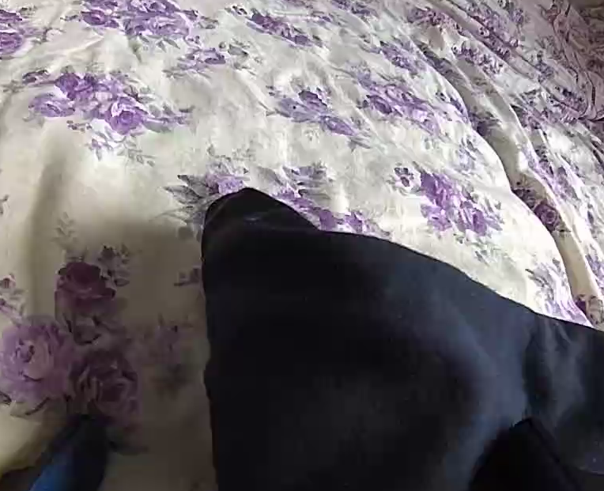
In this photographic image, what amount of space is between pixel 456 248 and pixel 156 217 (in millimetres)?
126

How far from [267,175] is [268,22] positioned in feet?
0.55

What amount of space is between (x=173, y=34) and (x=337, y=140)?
103 mm

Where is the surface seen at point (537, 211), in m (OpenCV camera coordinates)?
(0.155, -0.025, 0.293)

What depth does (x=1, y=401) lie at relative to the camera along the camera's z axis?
8.7cm

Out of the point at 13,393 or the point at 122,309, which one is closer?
the point at 13,393

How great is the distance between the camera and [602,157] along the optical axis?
1.645 ft

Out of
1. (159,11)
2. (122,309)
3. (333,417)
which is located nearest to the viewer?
(333,417)

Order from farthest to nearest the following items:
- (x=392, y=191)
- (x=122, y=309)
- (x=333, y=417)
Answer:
1. (x=392, y=191)
2. (x=122, y=309)
3. (x=333, y=417)

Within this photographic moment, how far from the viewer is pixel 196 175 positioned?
0.539 feet

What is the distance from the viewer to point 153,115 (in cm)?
17.6

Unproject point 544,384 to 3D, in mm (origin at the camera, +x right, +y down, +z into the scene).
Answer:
(63, 35, 112)

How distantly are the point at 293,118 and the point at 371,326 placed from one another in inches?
5.83

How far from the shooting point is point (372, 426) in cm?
8.0

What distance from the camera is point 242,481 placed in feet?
0.27

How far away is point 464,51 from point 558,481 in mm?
483

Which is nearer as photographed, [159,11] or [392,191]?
[392,191]

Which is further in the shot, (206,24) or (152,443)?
(206,24)

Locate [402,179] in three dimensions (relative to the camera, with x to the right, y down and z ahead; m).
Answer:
(0.046, -0.031, 0.217)

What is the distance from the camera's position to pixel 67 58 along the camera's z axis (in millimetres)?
176

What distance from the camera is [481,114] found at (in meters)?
0.37

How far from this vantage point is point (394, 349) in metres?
0.09

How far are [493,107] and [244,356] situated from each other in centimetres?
37.7
